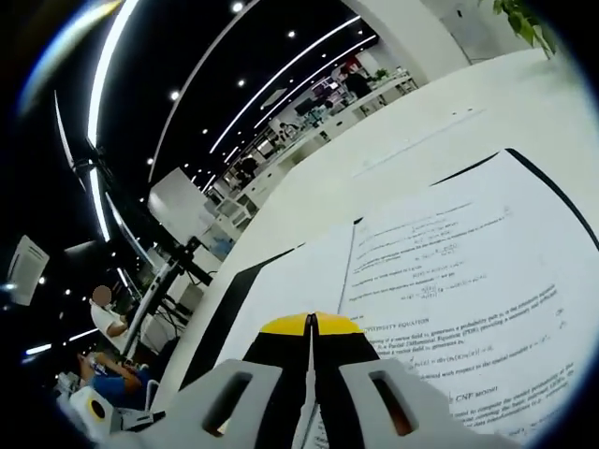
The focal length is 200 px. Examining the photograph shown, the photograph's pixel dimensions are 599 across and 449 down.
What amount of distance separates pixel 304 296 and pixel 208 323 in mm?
258

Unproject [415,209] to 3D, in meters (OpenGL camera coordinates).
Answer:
(0.094, 0.017, -0.154)

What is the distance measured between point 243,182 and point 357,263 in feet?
17.483

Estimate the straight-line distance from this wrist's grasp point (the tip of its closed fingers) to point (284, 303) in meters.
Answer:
0.076

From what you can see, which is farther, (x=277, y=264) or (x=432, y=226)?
(x=277, y=264)

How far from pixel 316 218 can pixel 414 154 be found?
181 mm

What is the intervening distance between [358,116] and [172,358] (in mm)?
2566

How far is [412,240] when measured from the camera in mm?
133

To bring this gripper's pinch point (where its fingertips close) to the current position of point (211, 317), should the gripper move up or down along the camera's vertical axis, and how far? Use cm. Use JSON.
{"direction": "down", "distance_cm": 10.9}

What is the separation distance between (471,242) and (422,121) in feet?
1.115

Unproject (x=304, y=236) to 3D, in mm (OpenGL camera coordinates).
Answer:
(-4, -11, -298)

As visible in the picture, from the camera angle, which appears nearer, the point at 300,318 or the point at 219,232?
the point at 300,318

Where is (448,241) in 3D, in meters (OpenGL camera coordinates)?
(0.094, -0.009, -0.107)

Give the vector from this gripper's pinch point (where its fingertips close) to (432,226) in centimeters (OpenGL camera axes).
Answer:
(9.0, 6.3, -0.1)

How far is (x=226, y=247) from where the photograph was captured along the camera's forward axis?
3.707 metres

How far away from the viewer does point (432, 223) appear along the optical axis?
12.9 centimetres

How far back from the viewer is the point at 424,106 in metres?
0.370

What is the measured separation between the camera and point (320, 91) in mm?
3997

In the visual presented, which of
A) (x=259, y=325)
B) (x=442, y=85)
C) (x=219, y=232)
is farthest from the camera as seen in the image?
(x=219, y=232)

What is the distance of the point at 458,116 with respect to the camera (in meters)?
0.221

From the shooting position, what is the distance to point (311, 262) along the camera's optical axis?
0.714 feet

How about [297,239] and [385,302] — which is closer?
[385,302]

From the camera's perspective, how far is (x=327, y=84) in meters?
3.907

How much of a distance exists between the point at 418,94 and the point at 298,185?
55.3 centimetres

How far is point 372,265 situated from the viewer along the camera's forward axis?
14.7 centimetres

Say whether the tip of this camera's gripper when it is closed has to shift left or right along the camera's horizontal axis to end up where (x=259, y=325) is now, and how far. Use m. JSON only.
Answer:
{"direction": "left", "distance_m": 0.057}

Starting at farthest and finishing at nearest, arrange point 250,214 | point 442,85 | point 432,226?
point 250,214 → point 442,85 → point 432,226
